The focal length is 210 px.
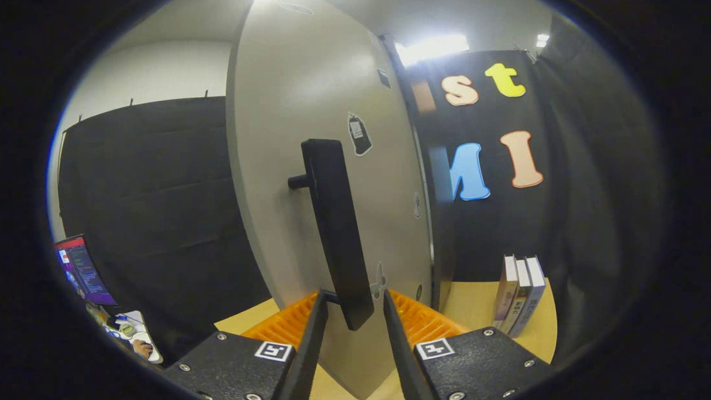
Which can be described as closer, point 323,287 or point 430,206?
point 323,287

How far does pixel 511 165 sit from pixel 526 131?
240 millimetres

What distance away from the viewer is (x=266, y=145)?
12.8 cm

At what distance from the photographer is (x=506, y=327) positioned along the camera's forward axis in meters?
0.360

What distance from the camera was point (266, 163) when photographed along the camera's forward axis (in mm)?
129

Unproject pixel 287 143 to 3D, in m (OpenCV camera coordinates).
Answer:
(-0.049, -0.047, 0.143)

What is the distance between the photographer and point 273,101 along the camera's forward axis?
0.432ft

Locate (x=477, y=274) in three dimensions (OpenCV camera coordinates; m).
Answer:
(0.682, 0.481, 0.974)

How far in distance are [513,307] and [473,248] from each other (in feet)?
2.254

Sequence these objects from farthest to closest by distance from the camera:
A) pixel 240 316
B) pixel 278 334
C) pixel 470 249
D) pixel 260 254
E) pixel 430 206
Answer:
pixel 470 249, pixel 240 316, pixel 430 206, pixel 260 254, pixel 278 334

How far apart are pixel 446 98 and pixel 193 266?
1.607 m

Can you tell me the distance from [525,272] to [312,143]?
0.577 metres

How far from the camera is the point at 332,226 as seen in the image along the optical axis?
5.18 inches

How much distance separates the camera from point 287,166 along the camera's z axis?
14.2 centimetres

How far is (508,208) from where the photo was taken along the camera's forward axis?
2.844 ft

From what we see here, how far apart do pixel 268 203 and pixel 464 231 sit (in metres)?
1.102

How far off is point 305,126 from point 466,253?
44.78 inches

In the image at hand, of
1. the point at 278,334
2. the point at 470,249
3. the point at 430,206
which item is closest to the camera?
the point at 278,334

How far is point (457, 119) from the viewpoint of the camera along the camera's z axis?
0.969 metres

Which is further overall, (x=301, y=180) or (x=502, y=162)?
(x=502, y=162)

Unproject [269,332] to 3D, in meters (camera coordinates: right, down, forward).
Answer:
(-0.047, 0.081, 0.085)

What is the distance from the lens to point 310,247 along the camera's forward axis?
15.1 cm
